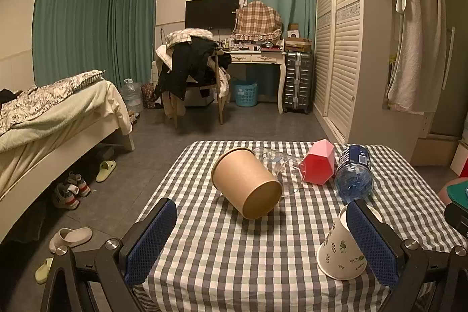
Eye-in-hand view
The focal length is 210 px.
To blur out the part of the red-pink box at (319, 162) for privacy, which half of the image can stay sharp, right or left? left
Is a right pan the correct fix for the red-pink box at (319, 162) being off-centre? yes
